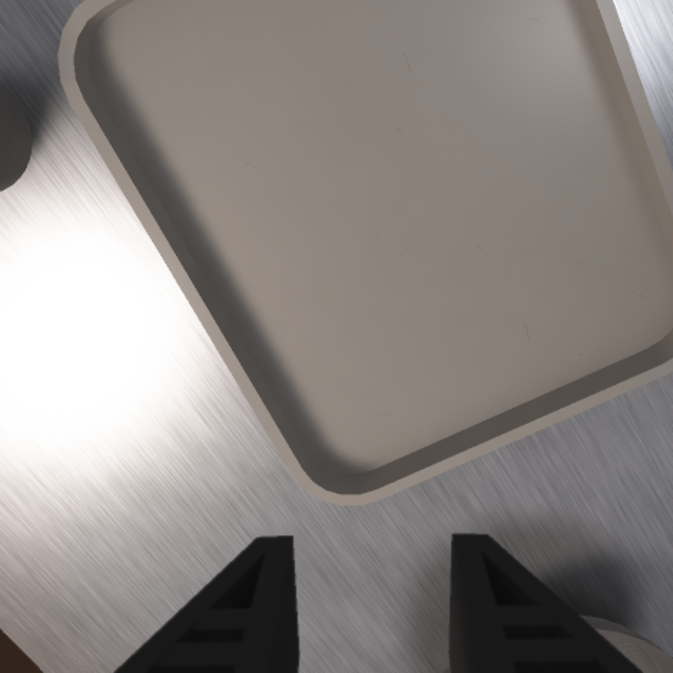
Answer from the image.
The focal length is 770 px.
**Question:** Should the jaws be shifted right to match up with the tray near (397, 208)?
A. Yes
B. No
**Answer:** A. Yes

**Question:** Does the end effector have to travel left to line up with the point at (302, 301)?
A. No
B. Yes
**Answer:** B. Yes

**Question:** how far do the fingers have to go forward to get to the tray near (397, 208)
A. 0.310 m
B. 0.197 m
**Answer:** A. 0.310 m

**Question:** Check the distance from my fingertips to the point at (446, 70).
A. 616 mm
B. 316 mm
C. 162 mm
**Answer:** B. 316 mm

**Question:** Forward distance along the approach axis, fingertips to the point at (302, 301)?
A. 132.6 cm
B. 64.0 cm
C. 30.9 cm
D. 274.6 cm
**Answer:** C. 30.9 cm

